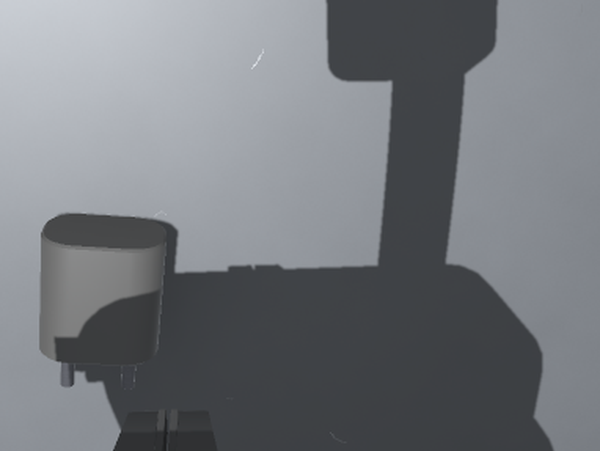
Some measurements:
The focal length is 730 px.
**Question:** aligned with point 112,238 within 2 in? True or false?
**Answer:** True

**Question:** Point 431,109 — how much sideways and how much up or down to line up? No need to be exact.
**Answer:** About 3 in to the right and 1 in up.

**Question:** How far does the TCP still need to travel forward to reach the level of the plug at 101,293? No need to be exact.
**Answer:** 3 in from the fingertips.

